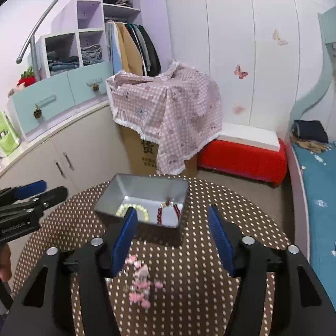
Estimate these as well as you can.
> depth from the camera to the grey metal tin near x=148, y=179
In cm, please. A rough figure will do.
It's 28 cm away.
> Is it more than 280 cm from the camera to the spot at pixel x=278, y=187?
No.
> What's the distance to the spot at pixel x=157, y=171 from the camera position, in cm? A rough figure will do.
The depth is 91 cm.
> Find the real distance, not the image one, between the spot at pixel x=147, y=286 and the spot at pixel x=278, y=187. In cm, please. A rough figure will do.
Around 141 cm.
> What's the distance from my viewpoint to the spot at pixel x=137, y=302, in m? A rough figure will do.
Roughly 0.16 m.
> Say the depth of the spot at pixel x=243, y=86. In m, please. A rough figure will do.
1.14 m from the camera.
